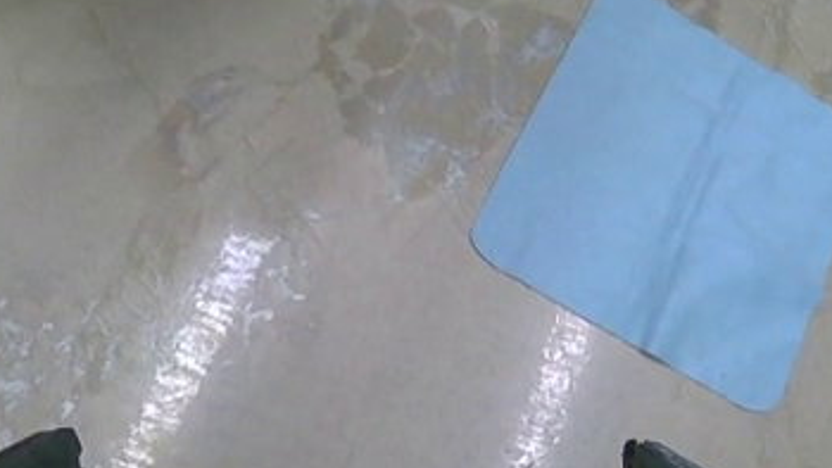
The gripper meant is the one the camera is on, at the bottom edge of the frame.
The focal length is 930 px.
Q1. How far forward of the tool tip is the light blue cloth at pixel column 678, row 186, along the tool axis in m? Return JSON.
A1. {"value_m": 0.197}

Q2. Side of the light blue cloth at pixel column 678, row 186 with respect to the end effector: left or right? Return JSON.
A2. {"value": "right"}

